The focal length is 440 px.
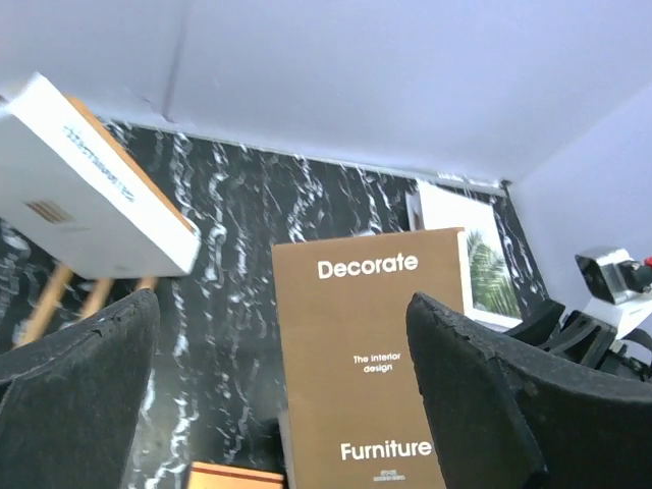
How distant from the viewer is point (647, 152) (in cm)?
81.6

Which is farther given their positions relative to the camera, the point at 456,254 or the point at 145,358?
the point at 456,254

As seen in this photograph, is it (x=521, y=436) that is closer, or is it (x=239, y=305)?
(x=521, y=436)

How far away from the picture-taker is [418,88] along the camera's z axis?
75.8 cm

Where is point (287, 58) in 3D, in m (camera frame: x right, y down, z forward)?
(-0.058, -0.280, 0.660)

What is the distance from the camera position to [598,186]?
88.5 cm

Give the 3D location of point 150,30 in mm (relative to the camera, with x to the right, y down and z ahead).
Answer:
(-241, -294, 582)

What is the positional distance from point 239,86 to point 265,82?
0.134 ft

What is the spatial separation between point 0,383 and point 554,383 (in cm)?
9.2

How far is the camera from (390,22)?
0.643 m

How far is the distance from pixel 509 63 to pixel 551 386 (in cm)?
79.0

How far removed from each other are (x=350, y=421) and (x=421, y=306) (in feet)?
0.842

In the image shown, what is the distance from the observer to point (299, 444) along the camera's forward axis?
0.361 metres

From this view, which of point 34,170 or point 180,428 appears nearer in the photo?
point 34,170

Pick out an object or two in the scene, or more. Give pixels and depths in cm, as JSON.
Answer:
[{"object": "white book", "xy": [57, 189], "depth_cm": 35.4}]

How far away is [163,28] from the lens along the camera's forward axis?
0.582 metres

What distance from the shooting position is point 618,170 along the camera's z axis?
0.856 meters

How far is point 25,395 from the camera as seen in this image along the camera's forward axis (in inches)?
2.75
